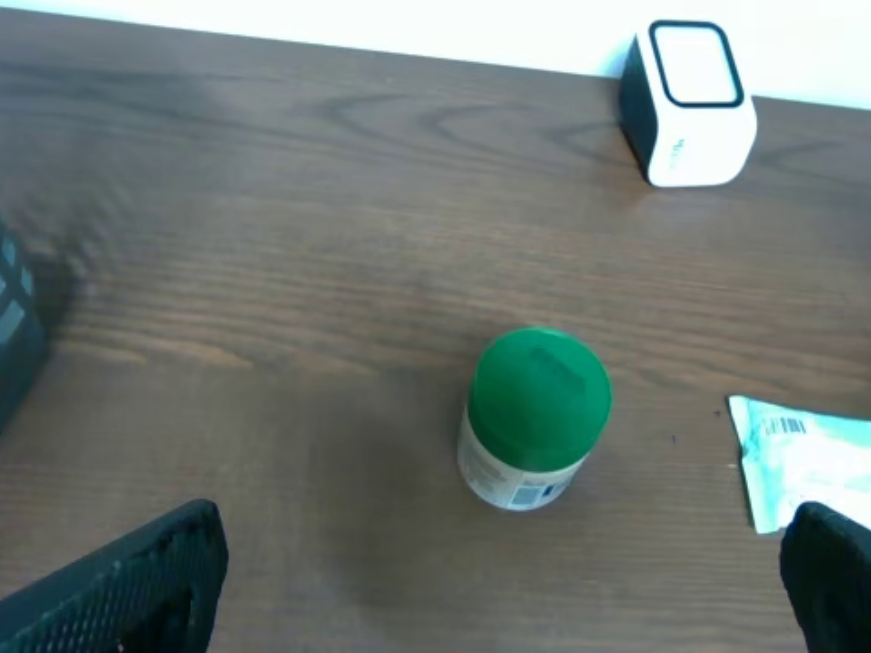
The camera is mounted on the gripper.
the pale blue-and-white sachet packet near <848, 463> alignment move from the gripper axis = 20.5 cm to the right and 15.2 cm down
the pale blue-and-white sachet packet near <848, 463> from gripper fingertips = 32.7 cm
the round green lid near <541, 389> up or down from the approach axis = down
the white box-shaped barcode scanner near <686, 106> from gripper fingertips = 44.2 cm
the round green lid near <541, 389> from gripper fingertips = 17.6 cm
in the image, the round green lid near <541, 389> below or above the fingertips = above
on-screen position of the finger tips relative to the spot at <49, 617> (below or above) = above
